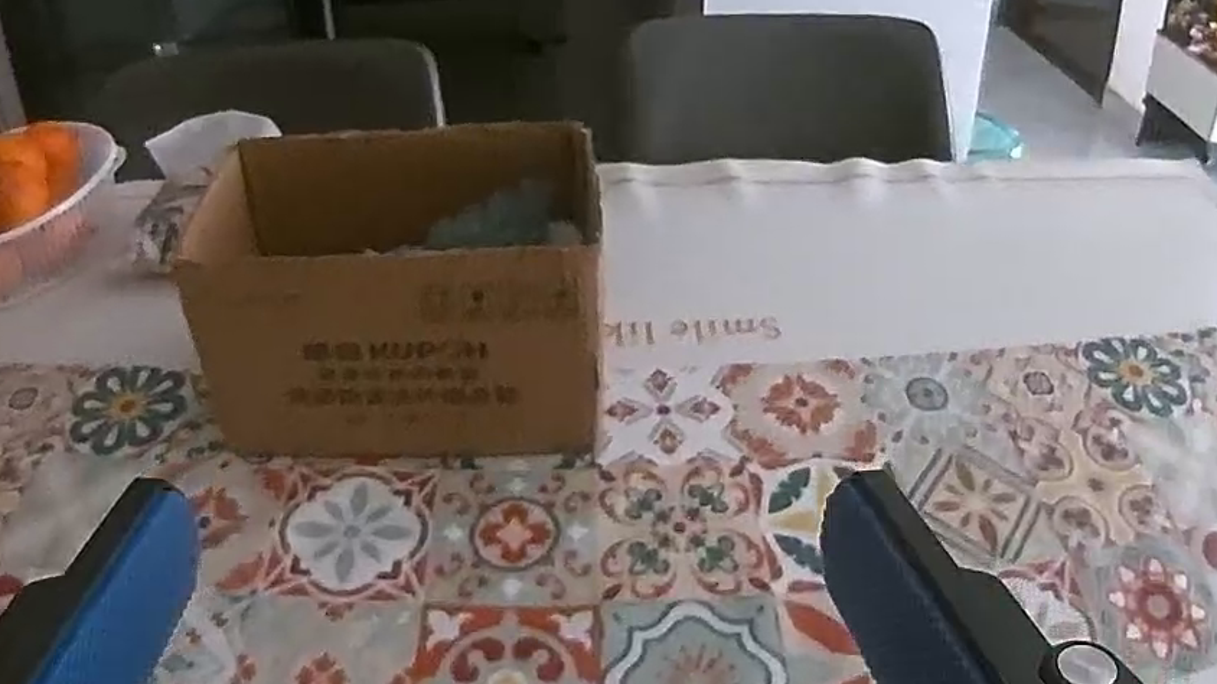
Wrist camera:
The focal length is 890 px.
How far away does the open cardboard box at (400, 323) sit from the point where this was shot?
The open cardboard box at (400, 323) sits about 0.474 m away.
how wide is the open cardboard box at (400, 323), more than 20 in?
No.
